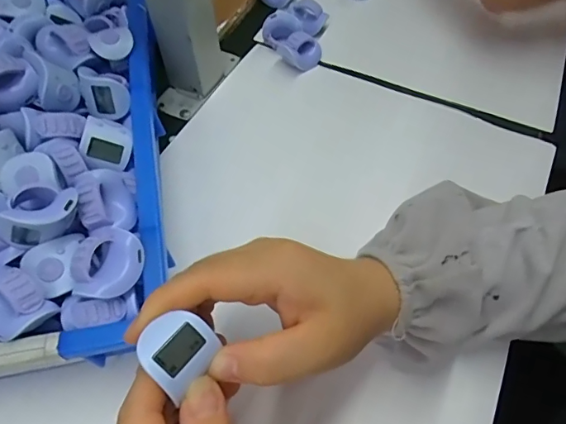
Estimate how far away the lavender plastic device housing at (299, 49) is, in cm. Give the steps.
Edge pixels: (289, 35), (314, 68)
Physical size: about 4.1 cm
Apparent size = sqrt((314 - 289)^2 + (68 - 35)^2) = 41 px
Focal length: about 460 px
Depth = focal length * physical size / apparent size = 460 * 4.1 / 41 = 46.0 cm
